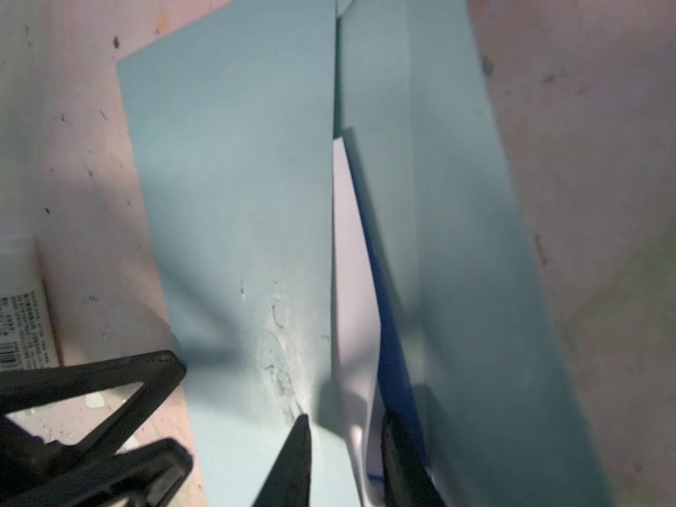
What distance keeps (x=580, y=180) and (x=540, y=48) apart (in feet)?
0.10

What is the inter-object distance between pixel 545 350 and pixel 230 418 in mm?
121

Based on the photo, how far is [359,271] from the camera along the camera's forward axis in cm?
8.5

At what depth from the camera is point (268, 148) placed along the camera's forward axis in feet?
0.31

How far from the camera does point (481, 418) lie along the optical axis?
0.08 metres

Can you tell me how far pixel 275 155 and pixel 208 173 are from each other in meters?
0.03

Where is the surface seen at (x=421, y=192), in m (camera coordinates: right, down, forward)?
(0.023, -0.015, 0.077)

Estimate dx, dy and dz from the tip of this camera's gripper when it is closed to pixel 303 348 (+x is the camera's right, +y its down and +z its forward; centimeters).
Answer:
(-1.2, -2.3, 0.7)

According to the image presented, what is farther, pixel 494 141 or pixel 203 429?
pixel 203 429

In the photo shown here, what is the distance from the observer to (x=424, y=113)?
0.07m

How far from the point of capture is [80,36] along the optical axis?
0.12 m

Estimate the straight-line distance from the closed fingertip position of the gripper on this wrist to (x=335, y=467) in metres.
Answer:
0.02

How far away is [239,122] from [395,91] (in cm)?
5.1

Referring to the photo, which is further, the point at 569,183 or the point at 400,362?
the point at 400,362

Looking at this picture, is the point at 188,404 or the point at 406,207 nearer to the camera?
the point at 406,207

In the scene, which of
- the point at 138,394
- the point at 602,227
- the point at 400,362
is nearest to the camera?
the point at 602,227

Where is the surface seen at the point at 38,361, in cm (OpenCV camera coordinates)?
(-16.8, 5.7, 16.1)

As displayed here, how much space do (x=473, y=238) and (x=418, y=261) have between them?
0.01 m

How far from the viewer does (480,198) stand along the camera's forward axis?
7.3cm

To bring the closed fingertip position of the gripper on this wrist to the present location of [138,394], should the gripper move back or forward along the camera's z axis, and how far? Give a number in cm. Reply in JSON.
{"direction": "forward", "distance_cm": 2.8}

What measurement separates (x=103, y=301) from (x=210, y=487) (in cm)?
10.3

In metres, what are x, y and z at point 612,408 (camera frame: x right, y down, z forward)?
(0.069, 0.036, 0.069)

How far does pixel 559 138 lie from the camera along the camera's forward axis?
0.07 metres

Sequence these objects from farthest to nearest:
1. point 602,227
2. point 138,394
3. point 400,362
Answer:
point 138,394
point 400,362
point 602,227

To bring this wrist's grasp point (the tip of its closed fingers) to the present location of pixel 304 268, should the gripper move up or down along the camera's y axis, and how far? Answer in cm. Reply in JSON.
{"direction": "up", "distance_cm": 4.9}

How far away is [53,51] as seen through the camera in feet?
0.42

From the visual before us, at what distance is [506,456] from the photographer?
7.9 cm
